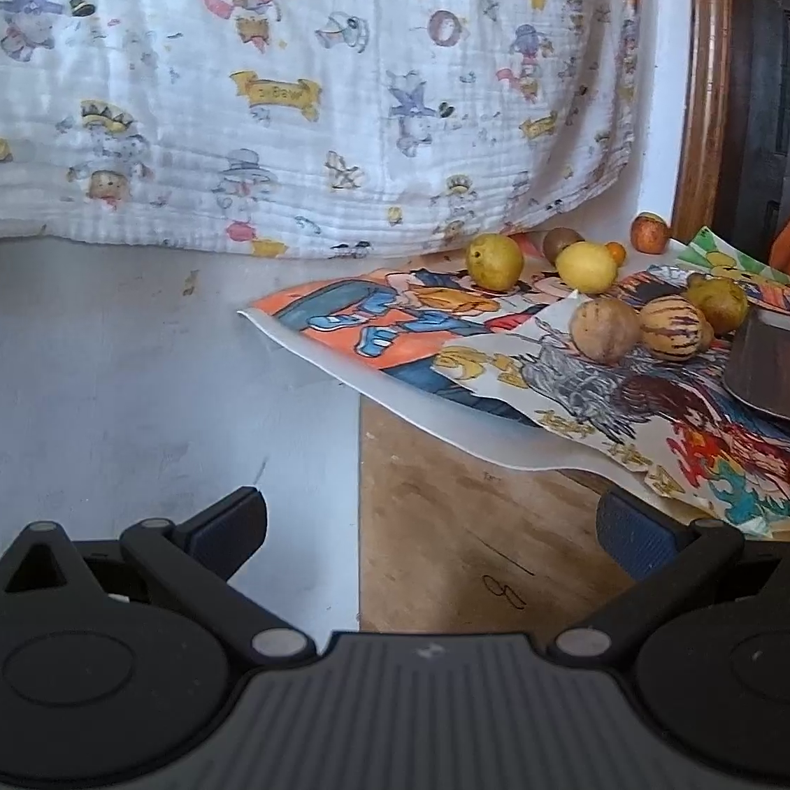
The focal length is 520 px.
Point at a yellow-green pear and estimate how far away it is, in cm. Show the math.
Position in the image: (494, 261)
Edge pixels: (495, 234), (495, 292)
Apparent size = 292 − 234 = 58 px
True size ≈ 5.3 cm
Depth = focal length × true size / apparent size = 520 × 5.3 / 58 = 47.5 cm
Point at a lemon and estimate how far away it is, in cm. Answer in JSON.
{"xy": [585, 266], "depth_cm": 48.3}
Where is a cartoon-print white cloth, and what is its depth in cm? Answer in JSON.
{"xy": [218, 56], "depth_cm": 27.4}
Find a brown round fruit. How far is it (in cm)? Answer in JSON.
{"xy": [604, 331], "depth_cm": 32.6}
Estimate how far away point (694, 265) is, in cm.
71.5
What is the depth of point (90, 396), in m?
0.32
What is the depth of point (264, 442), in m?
0.45
